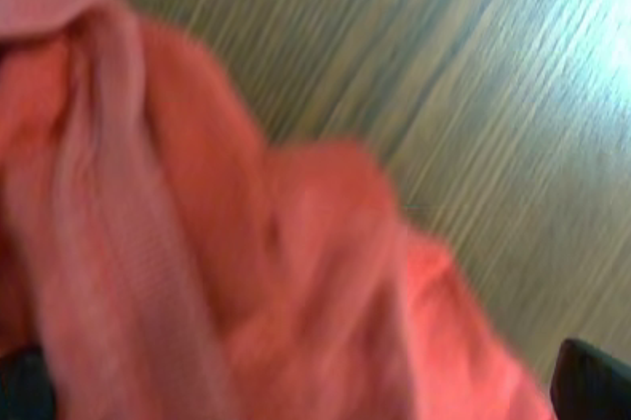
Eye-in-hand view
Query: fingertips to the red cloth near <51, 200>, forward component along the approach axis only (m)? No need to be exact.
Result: 0.04 m
